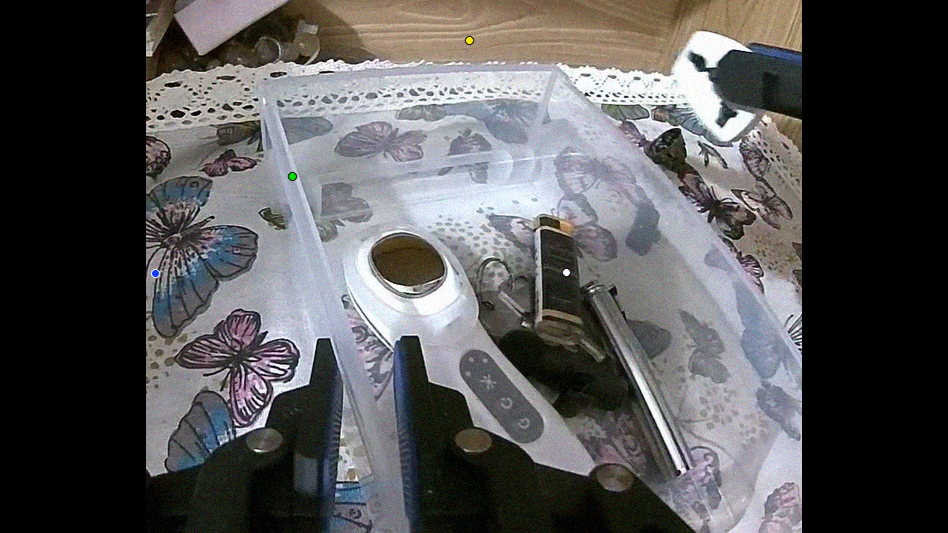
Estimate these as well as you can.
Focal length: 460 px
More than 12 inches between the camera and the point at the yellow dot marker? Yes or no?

yes

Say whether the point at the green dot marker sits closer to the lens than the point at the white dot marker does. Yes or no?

yes

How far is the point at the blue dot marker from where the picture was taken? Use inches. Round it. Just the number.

7

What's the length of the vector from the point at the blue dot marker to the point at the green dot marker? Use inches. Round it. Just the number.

4

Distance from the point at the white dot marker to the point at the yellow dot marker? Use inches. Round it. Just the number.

11

